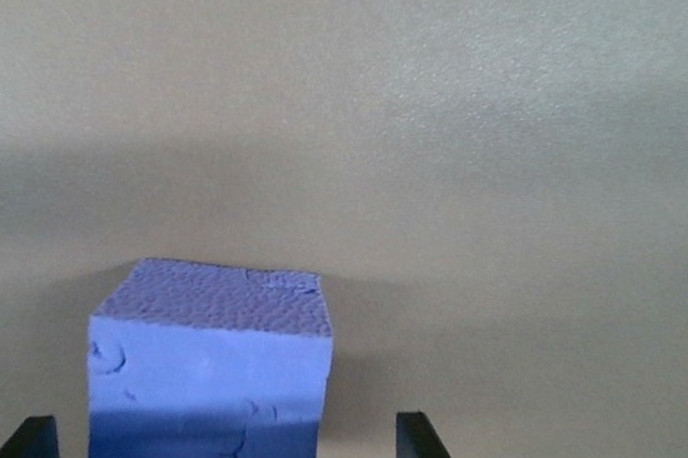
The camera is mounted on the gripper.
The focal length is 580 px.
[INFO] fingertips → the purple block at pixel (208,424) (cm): 3.0
